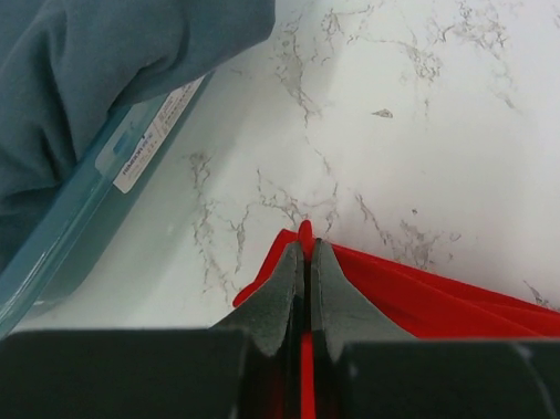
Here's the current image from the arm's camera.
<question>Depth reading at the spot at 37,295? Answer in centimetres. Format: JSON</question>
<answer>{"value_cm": 16}</answer>
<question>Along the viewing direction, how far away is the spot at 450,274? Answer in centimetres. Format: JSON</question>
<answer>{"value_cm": 23}</answer>
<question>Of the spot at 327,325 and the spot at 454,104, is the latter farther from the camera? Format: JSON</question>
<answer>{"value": true}</answer>
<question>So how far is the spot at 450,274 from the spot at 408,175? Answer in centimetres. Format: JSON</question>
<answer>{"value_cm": 6}</answer>
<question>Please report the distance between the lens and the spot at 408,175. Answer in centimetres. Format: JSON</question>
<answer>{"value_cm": 24}</answer>
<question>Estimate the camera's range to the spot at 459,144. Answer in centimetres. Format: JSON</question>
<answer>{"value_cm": 24}</answer>
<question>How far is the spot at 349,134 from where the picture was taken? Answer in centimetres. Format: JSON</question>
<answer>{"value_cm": 25}</answer>
